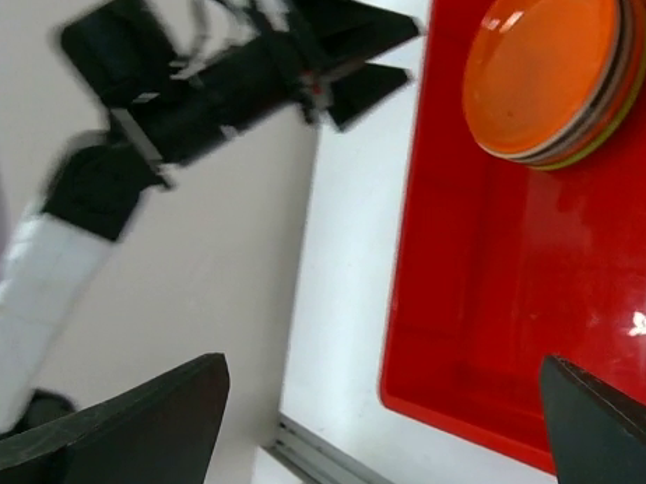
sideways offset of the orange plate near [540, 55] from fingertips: 114 mm to the right.
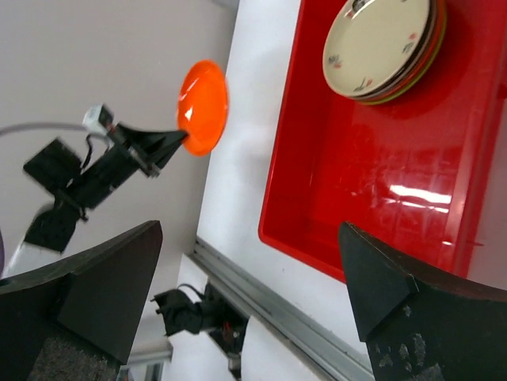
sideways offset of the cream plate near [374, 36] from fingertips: 150 mm to the right.
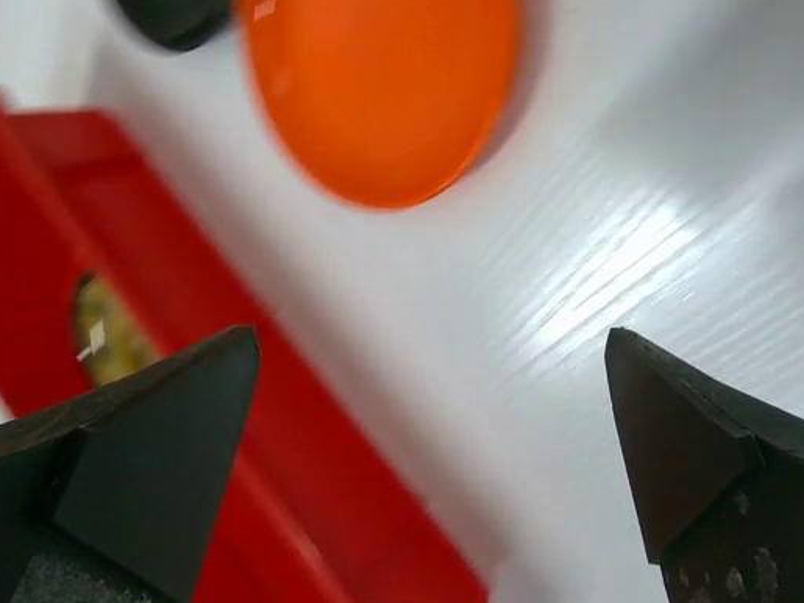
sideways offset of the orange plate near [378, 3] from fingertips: 27 mm to the left.
